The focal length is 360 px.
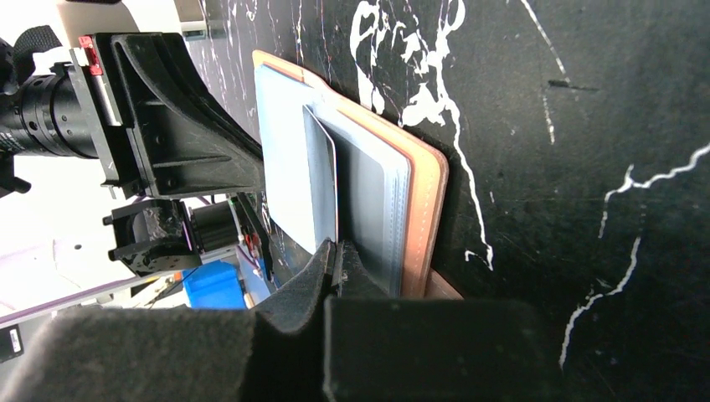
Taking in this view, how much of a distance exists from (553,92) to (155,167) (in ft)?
0.763

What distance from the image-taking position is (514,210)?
8.3 cm

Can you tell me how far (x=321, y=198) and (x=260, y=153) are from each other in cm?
8.8

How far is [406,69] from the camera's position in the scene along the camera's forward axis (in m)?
0.104

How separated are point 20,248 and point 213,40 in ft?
1.014

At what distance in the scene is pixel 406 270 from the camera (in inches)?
4.74

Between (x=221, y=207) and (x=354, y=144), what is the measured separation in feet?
1.265

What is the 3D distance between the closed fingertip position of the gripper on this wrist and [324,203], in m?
0.028

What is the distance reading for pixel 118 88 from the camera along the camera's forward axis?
209mm

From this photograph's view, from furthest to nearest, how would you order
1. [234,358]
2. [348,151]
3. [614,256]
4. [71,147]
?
[71,147], [348,151], [614,256], [234,358]

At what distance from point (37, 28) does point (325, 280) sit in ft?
0.753

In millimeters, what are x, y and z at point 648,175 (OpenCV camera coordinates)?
(46, -5, 57)

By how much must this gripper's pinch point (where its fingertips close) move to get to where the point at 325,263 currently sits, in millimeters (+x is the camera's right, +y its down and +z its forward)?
(-2, 1, -36)

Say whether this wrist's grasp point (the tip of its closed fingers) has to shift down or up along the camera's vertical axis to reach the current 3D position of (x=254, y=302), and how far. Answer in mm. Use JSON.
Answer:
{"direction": "down", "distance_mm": 198}

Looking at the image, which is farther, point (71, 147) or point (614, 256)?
point (71, 147)

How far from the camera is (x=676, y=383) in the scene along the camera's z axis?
0.061 m

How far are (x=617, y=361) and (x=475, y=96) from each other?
0.203 ft

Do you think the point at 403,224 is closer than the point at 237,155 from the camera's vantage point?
Yes

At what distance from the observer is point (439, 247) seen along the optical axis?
0.369ft

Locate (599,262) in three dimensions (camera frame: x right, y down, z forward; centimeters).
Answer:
(4.6, 1.1, 6.8)

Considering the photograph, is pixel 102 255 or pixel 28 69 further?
pixel 102 255

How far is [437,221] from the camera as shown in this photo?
0.106 m

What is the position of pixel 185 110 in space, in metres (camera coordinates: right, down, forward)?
(-0.104, -0.058, 0.220)

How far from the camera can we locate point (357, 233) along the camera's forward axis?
0.487 ft

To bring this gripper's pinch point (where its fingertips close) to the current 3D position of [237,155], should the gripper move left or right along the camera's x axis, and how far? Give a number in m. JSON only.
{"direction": "left", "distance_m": 0.069}

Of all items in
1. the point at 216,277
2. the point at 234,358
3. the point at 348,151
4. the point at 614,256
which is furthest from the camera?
the point at 216,277

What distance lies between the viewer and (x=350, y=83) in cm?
13.6
